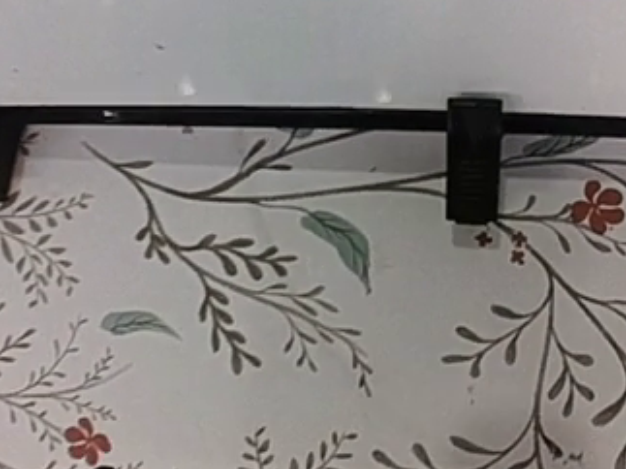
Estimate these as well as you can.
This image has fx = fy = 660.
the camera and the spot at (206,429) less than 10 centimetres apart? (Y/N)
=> N
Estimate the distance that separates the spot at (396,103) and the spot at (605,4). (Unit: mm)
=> approx 57 millimetres
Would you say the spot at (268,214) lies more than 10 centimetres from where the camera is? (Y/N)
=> Y
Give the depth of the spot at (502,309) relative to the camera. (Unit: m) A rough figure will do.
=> 0.17 metres or so.
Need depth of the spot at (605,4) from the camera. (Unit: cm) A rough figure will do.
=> Close to 13 centimetres.
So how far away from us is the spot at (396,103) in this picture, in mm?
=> I'd say 162 millimetres.
